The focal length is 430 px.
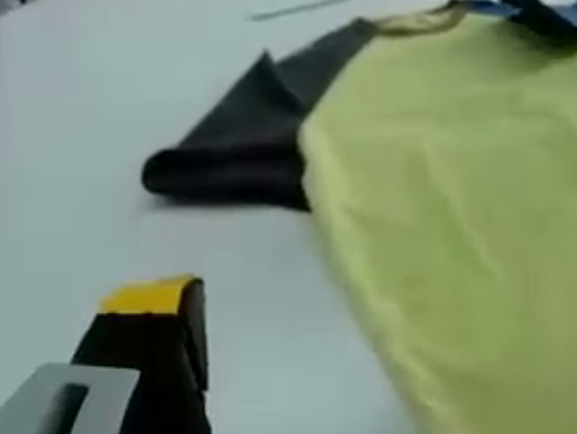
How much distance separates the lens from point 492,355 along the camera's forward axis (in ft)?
0.581

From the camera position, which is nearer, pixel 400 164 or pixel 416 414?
pixel 416 414

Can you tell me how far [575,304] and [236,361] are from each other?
0.169 meters

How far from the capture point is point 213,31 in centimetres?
49.4

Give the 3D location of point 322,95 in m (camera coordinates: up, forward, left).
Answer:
(0.095, 0.335, -0.026)

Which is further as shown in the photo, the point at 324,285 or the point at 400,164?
the point at 400,164

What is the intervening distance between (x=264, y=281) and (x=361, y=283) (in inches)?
2.10

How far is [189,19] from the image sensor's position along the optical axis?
542 millimetres

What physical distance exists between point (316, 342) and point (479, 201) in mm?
124

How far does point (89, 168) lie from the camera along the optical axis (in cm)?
34.8

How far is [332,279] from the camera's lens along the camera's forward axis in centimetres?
23.2

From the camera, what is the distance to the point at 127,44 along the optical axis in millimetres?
526

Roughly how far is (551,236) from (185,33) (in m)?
0.472

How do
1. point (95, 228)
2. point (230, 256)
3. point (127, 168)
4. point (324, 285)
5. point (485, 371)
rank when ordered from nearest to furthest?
point (485, 371) < point (324, 285) < point (230, 256) < point (95, 228) < point (127, 168)

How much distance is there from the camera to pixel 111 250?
10.99 inches

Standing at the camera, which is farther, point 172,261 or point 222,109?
point 222,109

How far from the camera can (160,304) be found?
110 millimetres

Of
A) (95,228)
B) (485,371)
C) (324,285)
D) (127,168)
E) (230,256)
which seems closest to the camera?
(485,371)

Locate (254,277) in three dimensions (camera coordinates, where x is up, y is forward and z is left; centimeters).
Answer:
(-3.4, 24.4, 2.0)

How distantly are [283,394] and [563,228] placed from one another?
0.567ft

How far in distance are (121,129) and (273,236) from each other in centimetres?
20.4

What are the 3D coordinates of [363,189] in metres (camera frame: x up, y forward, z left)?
(0.017, 0.263, -0.046)

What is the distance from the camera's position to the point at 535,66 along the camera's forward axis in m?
0.309
